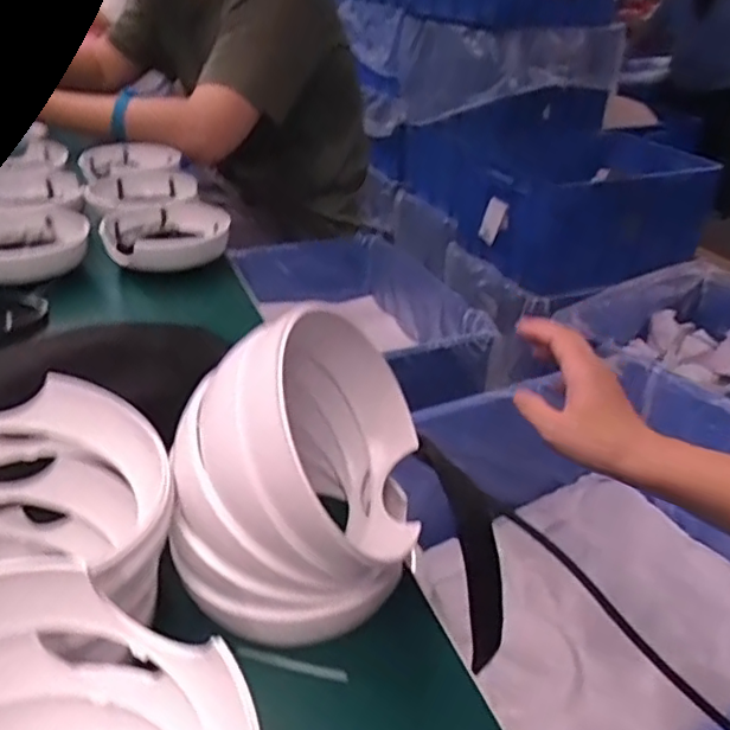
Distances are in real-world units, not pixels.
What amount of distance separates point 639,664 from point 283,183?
3.105ft

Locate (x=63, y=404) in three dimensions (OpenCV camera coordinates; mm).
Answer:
(-136, 18, 311)

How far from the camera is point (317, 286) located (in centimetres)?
121.7

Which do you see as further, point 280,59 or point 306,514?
point 280,59

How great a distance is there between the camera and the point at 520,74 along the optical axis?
1939mm

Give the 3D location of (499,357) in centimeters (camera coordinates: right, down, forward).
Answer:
(18.1, -1.0, 93.0)

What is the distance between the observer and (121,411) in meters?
0.31

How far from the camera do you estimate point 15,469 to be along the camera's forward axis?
32.8cm

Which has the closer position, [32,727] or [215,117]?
[32,727]

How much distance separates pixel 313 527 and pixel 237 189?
1.14 meters

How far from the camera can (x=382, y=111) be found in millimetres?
2606

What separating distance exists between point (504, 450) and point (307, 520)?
57.4 cm

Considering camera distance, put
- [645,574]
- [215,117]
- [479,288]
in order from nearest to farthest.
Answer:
[645,574], [215,117], [479,288]

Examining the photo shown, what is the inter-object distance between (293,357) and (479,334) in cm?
60.3

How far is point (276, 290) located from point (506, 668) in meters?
0.74

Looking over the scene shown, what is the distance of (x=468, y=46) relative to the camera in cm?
185.3

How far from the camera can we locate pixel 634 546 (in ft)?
2.68

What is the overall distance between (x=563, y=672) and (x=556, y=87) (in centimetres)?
180.2

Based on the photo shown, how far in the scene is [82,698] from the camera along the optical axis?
228 millimetres

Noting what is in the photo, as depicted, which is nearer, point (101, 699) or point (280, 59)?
point (101, 699)

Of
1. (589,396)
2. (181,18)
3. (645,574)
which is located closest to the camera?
(589,396)

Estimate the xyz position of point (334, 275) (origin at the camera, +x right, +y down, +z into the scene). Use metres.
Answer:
(-0.053, -0.158, 1.221)

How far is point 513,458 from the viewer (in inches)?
31.94
